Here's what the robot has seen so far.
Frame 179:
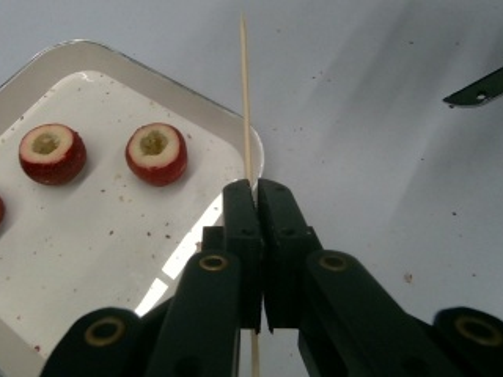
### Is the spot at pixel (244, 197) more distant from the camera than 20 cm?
No.

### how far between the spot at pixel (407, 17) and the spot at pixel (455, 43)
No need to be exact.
3 cm.

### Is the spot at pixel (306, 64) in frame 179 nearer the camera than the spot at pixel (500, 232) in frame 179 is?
No.

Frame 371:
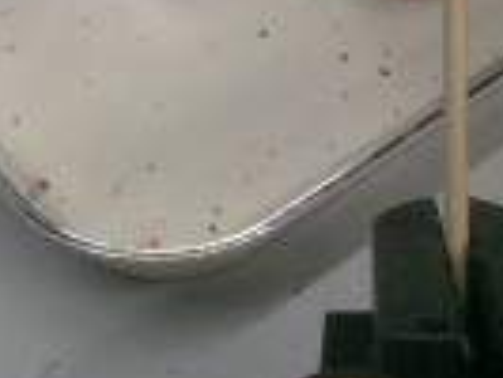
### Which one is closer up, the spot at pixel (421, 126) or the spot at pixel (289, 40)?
The spot at pixel (421, 126).

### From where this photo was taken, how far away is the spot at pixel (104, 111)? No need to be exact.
17 cm.

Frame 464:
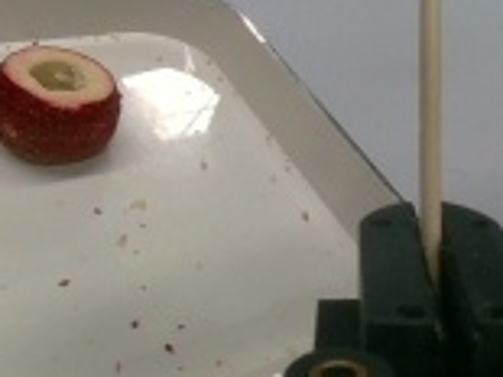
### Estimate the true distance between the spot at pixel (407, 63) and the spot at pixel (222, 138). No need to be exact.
10 cm.

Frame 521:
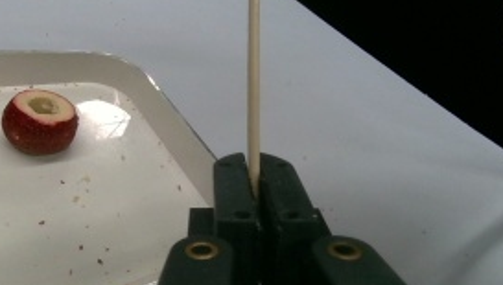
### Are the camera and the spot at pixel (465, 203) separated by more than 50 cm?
No.

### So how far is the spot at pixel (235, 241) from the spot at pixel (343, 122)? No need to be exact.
26 cm.

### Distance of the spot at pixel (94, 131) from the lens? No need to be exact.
20 cm.

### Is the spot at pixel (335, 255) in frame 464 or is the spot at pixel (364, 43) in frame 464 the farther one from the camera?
The spot at pixel (364, 43) in frame 464.

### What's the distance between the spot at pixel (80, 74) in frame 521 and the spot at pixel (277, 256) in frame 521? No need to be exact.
19 cm.

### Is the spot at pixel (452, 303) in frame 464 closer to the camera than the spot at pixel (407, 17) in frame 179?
Yes.

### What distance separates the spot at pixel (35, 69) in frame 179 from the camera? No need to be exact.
19 cm.

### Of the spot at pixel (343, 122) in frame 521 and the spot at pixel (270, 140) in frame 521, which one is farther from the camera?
The spot at pixel (343, 122) in frame 521.

